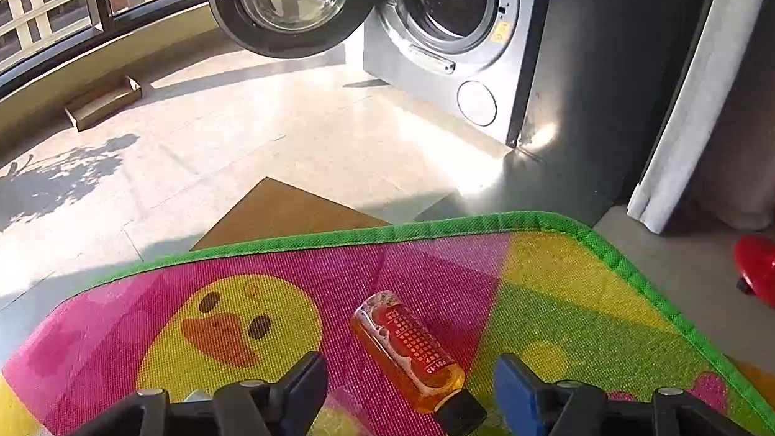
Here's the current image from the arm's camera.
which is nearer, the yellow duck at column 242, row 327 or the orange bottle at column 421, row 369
It's the orange bottle.
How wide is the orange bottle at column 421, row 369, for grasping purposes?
About 2.8 cm across.
